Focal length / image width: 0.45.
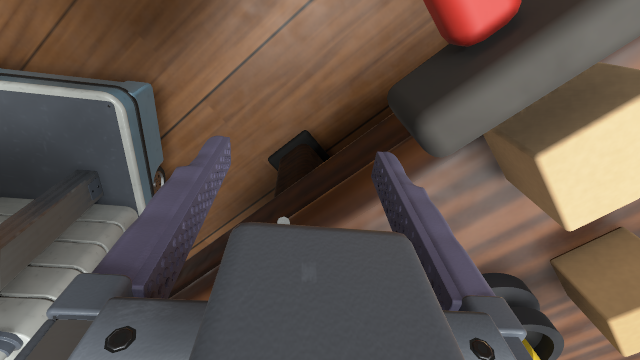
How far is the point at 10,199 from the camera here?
2.730 ft

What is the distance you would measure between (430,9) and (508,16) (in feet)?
0.119

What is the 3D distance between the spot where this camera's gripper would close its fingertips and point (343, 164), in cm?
18.4

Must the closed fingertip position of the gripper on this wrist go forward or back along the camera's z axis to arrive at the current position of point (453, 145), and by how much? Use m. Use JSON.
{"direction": "back", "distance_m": 0.018}

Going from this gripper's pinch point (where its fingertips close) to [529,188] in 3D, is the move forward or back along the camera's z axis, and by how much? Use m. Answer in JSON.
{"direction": "forward", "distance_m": 0.036}

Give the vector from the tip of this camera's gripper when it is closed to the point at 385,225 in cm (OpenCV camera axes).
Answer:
(6.9, 5.4, 10.2)

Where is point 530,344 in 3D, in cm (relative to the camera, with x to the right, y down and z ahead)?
(21.8, 17.0, 30.7)

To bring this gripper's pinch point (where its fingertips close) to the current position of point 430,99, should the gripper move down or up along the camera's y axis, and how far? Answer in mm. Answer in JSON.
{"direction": "up", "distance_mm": 28}

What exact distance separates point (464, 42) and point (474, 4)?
0.018 meters

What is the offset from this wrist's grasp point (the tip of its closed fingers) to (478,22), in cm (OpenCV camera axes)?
(8.4, -6.2, -2.7)

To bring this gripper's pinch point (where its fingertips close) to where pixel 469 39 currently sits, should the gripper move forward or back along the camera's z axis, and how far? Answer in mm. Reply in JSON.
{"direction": "back", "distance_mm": 21}

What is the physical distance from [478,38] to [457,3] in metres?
0.021

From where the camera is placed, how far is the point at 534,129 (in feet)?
0.572

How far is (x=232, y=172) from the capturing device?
3.544 ft

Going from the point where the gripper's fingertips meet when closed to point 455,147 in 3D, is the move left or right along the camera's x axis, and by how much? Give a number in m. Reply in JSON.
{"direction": "right", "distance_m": 0.078}

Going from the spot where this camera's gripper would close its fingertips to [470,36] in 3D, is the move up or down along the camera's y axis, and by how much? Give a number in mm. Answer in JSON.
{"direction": "up", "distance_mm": 58}

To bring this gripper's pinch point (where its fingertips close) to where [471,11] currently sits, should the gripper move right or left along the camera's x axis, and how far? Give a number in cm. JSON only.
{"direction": "right", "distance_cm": 8.0}

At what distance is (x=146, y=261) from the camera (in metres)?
0.080

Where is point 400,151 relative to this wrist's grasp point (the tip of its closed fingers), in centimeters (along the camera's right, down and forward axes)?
(8.2, -1.3, 10.2)

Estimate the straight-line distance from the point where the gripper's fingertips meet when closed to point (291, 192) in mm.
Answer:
224
